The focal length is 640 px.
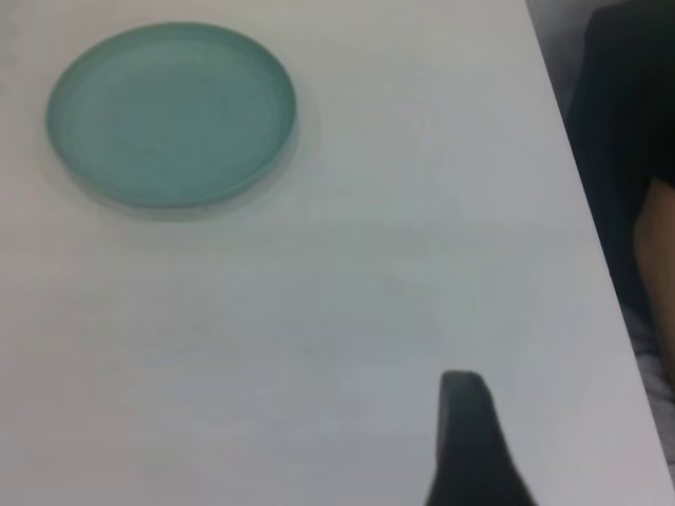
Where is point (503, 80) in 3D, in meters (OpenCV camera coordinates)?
(0.161, -0.167, 0.604)

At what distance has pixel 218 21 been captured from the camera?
62.5cm

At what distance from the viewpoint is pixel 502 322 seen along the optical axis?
0.47m

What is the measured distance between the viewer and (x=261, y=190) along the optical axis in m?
0.53

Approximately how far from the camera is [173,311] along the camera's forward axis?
1.541ft

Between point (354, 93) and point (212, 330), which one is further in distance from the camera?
point (354, 93)

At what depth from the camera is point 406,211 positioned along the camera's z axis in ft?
1.71

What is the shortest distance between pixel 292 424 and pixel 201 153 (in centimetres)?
23.9

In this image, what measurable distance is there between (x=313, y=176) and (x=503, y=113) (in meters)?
0.19

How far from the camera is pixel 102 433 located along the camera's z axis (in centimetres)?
42.3

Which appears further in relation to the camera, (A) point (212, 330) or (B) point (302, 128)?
(B) point (302, 128)

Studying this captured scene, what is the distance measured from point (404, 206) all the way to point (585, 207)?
15.0 centimetres

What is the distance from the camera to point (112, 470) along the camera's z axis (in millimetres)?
412

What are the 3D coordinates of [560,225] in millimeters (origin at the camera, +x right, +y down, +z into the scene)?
(185, -27, 521)

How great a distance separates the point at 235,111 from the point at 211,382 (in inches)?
9.58

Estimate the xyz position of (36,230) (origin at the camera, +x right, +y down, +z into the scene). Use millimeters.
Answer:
(-227, -22, 498)

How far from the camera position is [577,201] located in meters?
0.53

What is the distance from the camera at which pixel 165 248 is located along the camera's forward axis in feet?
1.63

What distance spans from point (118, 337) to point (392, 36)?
0.38 m

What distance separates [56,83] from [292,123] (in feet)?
0.67

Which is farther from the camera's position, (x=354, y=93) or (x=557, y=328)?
(x=354, y=93)
